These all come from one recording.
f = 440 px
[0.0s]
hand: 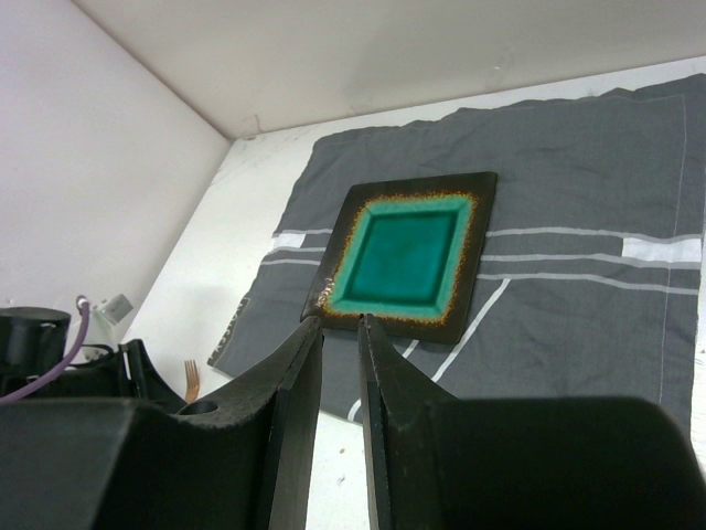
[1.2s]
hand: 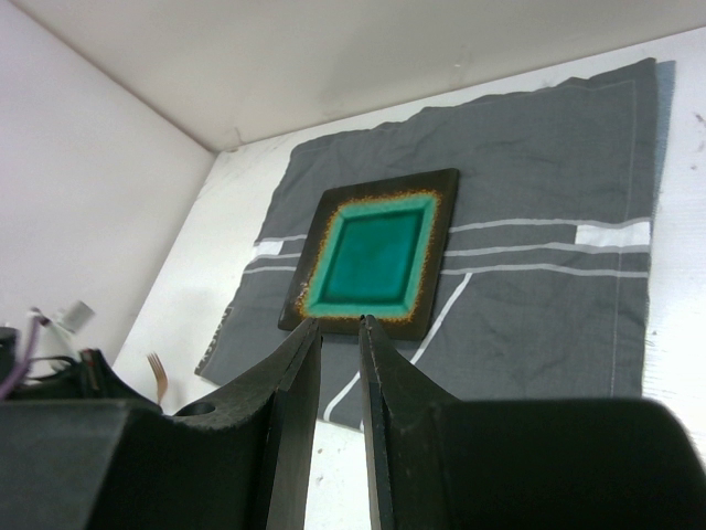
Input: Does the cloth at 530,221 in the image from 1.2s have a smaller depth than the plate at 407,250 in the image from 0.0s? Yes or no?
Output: Yes
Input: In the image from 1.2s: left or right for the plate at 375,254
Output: right
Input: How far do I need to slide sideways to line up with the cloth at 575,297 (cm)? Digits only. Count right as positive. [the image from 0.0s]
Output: +19.8
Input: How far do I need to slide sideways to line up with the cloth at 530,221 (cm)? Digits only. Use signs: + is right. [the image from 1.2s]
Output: +17.4
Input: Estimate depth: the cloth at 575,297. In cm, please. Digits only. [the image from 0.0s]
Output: 37.9
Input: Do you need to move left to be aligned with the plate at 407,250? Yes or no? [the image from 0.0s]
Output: No
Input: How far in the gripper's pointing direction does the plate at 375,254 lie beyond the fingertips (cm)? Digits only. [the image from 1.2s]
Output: 26.5
